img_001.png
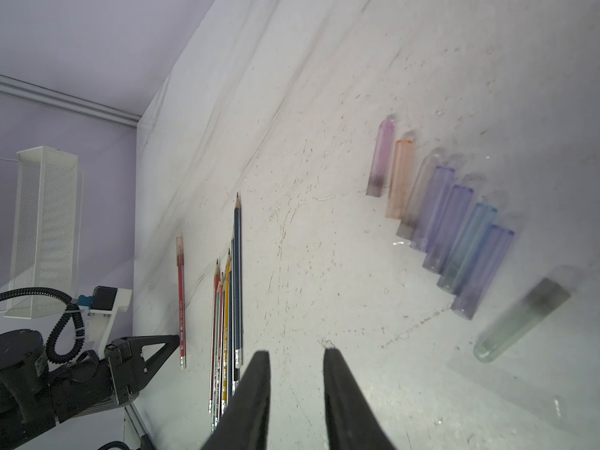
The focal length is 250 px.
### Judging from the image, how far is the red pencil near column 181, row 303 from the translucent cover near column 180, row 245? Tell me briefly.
About 9 centimetres apart.

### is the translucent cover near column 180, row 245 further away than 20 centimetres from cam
Yes.

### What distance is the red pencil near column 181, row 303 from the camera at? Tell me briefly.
The camera is 42 centimetres from the red pencil near column 181, row 303.

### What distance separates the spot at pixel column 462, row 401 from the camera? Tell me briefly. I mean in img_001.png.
14 centimetres, roughly.

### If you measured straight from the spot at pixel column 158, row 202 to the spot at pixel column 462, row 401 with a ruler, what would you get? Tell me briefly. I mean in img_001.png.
It's about 59 centimetres.

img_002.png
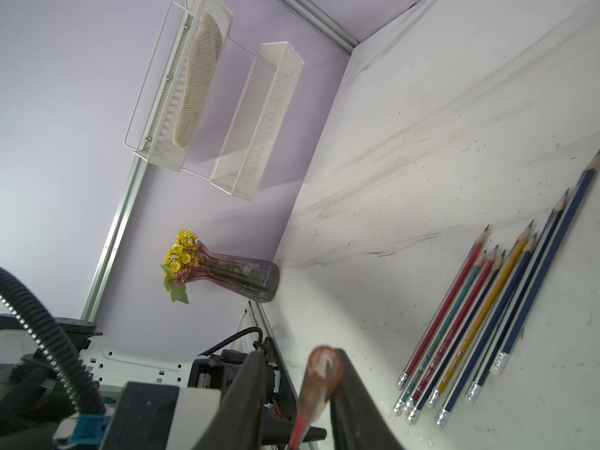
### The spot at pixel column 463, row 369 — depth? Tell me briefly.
Maybe 24 centimetres.

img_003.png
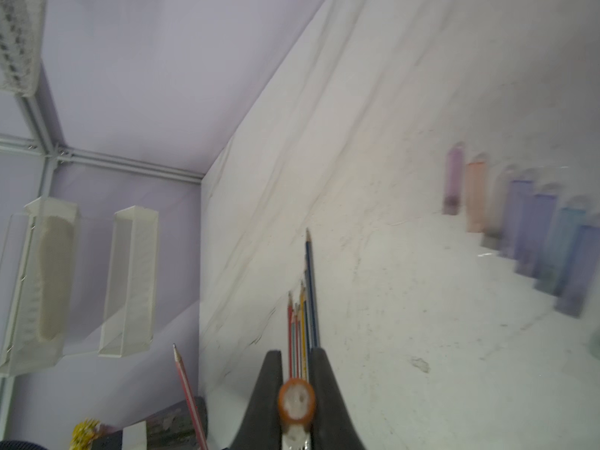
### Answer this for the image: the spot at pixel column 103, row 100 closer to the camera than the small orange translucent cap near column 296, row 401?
No.

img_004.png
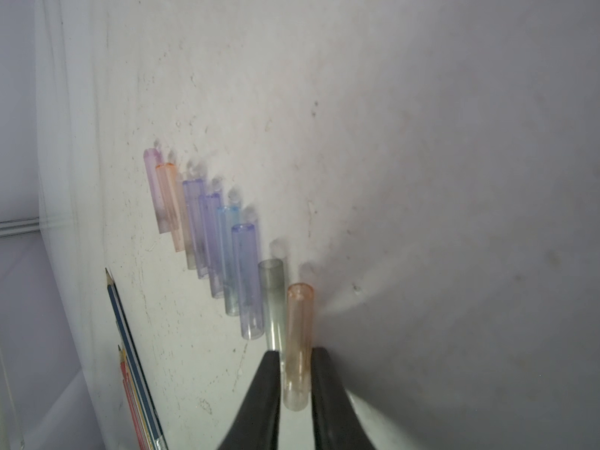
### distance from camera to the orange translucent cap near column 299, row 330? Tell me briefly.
About 10 centimetres.

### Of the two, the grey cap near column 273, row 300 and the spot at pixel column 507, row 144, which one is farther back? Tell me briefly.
The grey cap near column 273, row 300, I'd say.

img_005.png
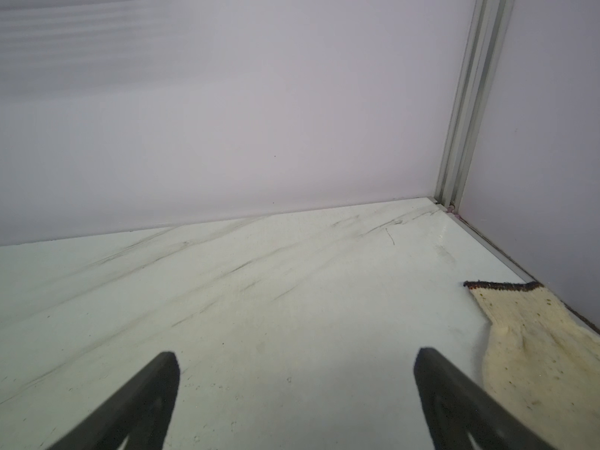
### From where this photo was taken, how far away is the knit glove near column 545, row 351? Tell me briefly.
About 21 centimetres from the camera.

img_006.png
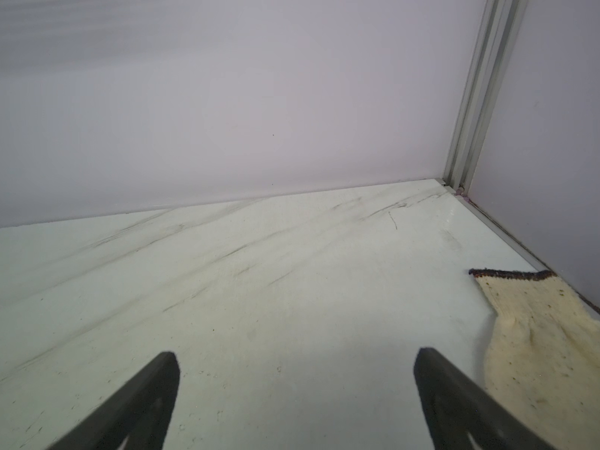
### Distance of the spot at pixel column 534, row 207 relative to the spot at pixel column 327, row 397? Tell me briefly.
Estimated: 35 centimetres.

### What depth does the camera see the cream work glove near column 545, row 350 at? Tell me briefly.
Its depth is about 19 centimetres.

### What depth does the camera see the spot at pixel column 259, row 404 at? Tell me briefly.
About 18 centimetres from the camera.

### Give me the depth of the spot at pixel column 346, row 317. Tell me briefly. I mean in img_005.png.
The camera is 25 centimetres from the spot at pixel column 346, row 317.

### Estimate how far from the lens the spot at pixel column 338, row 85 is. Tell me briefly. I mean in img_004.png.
About 7 centimetres from the camera.

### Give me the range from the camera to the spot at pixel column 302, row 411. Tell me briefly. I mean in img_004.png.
The spot at pixel column 302, row 411 sits about 11 centimetres away.

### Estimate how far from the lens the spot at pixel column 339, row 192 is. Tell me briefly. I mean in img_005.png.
Roughly 46 centimetres from the viewpoint.

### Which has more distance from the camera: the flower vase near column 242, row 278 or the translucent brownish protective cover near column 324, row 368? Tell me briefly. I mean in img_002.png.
The flower vase is farther.

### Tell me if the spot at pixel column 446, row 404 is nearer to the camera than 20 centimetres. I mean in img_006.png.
Yes.

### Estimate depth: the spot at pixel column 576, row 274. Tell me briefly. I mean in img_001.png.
That's 11 centimetres.

